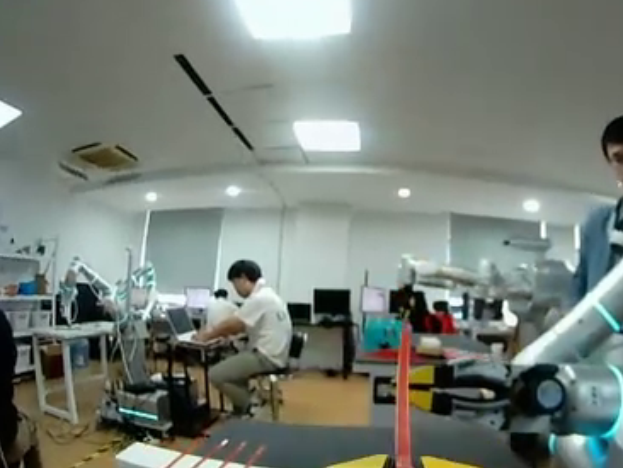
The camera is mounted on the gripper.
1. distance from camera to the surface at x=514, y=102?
Close to 2.33 metres.
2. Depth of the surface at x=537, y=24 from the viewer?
Looks like 1.49 metres.
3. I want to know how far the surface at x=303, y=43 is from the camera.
I'd say 2.09 metres.
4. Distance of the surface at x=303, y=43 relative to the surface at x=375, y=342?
~1.91 metres
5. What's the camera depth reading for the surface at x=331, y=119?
The camera is 3.10 metres from the surface at x=331, y=119.
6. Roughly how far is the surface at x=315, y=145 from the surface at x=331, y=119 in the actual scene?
It comes to 0.52 metres.
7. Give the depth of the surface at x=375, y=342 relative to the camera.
2.00 metres.
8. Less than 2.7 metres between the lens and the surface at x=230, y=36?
yes
